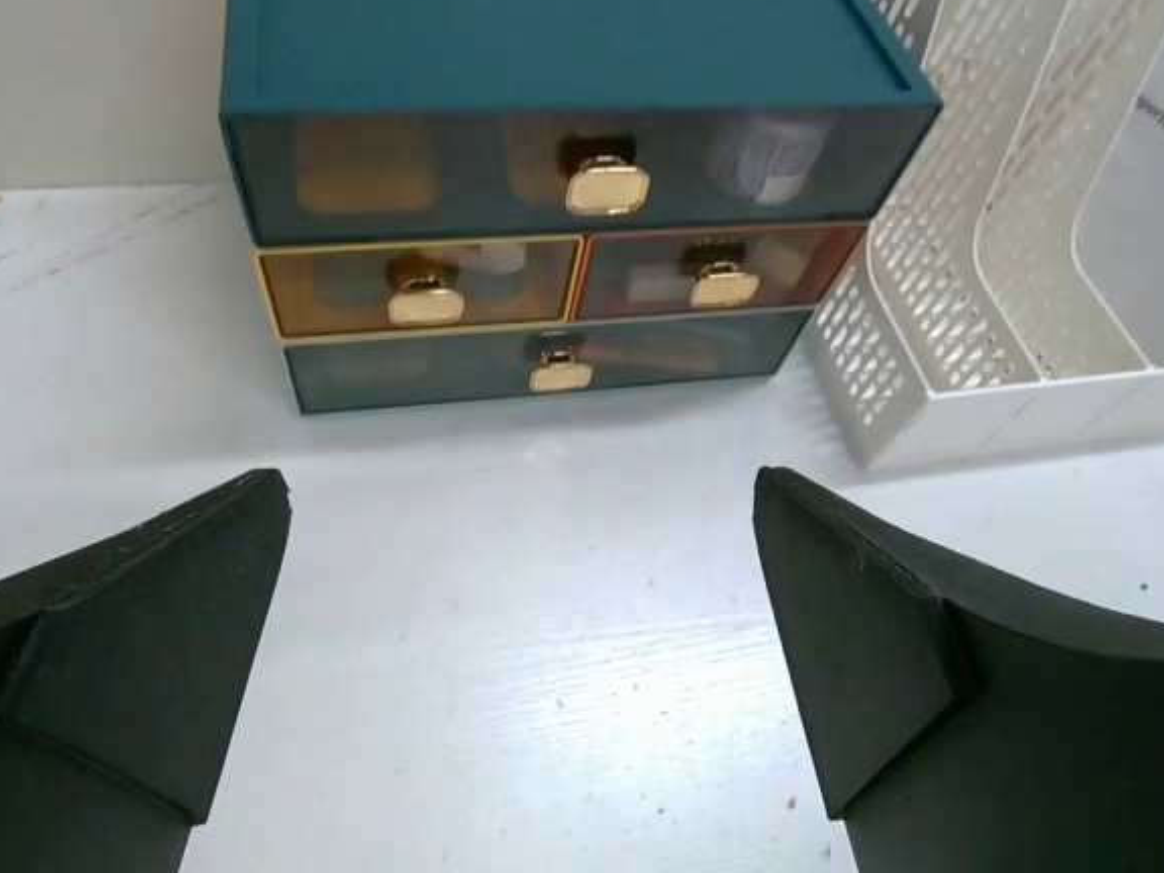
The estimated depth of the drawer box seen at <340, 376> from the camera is 47.2 cm.
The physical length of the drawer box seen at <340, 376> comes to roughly 32.0 cm.
